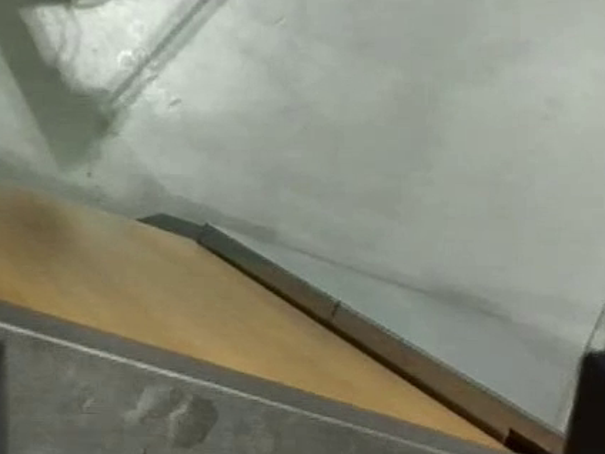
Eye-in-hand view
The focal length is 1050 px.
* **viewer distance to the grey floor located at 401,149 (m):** 1.46
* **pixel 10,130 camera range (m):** 1.23
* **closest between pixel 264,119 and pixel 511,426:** pixel 511,426
